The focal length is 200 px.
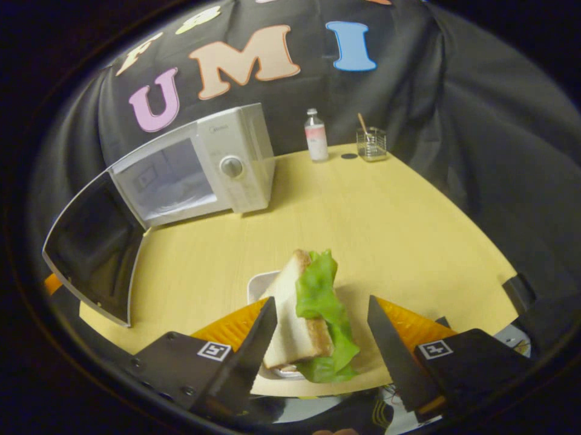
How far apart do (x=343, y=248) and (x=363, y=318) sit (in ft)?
0.45

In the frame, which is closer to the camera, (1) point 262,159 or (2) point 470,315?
(2) point 470,315

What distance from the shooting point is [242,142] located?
1.075 feet

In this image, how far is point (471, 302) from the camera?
160 mm

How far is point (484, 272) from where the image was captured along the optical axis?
0.602ft

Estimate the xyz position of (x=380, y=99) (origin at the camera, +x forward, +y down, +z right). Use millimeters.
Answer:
(542, -514, 311)

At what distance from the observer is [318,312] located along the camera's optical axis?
0.396ft

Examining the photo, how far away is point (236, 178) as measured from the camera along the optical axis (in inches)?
14.58

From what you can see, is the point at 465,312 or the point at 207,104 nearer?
the point at 465,312

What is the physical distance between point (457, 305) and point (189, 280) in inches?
17.83

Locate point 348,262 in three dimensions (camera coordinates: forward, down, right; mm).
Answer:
(285, 81, 90)

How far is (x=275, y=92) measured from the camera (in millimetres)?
543

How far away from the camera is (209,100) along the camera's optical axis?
54.4 centimetres

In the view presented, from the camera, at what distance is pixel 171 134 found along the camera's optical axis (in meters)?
0.31

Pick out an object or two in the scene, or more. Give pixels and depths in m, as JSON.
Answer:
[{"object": "white dish", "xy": [258, 284], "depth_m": 0.239}, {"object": "microwave", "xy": [225, 163], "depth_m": 0.349}, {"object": "bottle", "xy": [315, 136], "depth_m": 0.535}]

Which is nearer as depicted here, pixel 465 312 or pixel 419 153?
pixel 465 312

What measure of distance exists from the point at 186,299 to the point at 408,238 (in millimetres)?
416

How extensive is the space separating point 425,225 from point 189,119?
850mm
